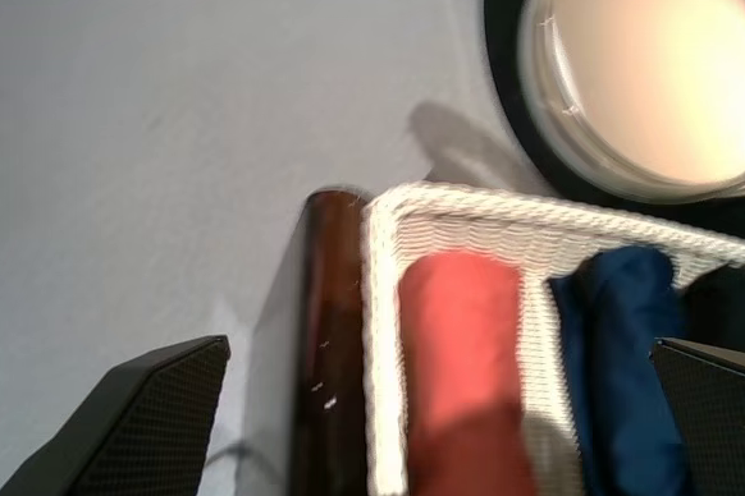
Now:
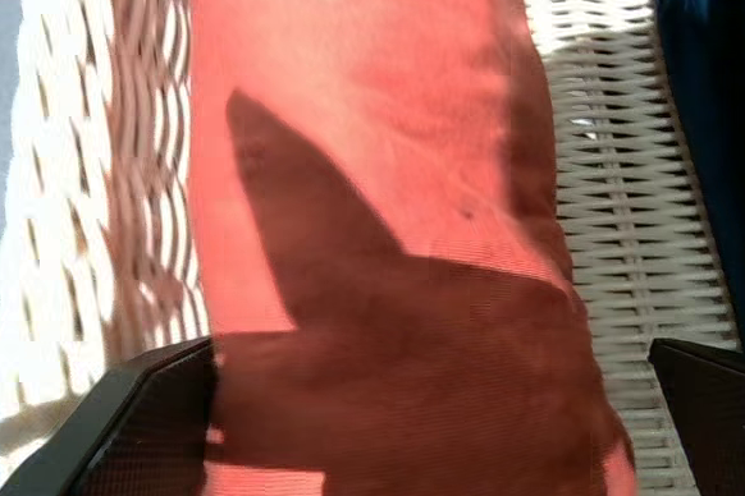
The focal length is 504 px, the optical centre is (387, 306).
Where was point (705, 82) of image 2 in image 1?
[570, 358]
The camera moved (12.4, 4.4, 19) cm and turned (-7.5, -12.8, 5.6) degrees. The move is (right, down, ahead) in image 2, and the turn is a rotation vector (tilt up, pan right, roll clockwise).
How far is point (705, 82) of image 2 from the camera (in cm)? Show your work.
Match in image 1: (570, 358)
Lens distortion: small
With the camera's turn undone = (570, 358) rotated by (7.5, 12.8, -5.6) degrees = (712, 268)
Parallax in y = 268 − 82 = 186 px
Pixels from centre = 268 − 306 = -38 px
Depth = (focal length × move down − pixels from centre × move ahead) / parallax = (504 × 4.4 − (-38) × 19) / 186 = (2217.6 − (-722)) / 186 = 2939.6 / 186 = 15.8 cm
